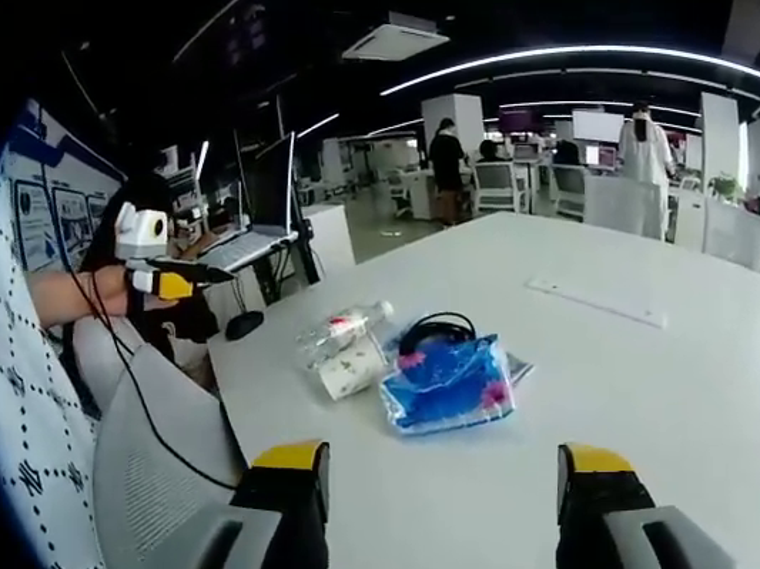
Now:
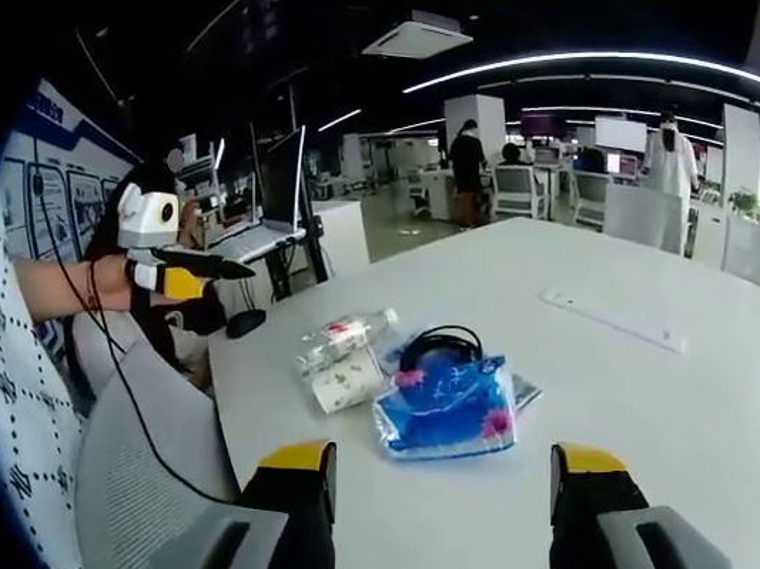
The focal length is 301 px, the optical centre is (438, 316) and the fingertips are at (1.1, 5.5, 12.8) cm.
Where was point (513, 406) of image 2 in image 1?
[509, 378]
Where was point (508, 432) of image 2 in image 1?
[506, 401]
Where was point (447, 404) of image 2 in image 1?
[447, 379]
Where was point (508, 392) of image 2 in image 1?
[503, 366]
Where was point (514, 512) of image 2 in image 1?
[517, 476]
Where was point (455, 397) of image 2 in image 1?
[454, 372]
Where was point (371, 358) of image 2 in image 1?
[374, 344]
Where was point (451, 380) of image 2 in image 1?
[449, 358]
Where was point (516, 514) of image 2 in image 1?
[520, 477]
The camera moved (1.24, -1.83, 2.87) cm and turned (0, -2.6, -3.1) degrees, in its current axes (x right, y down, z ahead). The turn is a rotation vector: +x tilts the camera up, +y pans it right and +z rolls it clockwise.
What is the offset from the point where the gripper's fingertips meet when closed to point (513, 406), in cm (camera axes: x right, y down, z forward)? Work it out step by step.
In image 1: (509, 378)
Lens distortion: too large to triangulate
Estimated depth ~ 28.0 cm
Right of the camera ~ 7.4 cm
Down from the camera ~ 8.8 cm
Offset = (right, down, depth) - fingertips = (7.4, 8.8, 28.0) - (1.1, 5.5, 12.8) = (6.3, 3.3, 15.2) cm
Would closing now pinch that exact spot? no
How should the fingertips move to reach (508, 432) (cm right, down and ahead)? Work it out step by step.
In image 1: (506, 401)
Lens distortion: too large to triangulate
Estimated depth ~ 26.1 cm
Right of the camera ~ 6.5 cm
Down from the camera ~ 10.9 cm
Offset = (right, down, depth) - fingertips = (6.5, 10.9, 26.1) - (1.1, 5.5, 12.8) = (5.4, 5.4, 13.3) cm
Would closing now pinch that exact spot? no
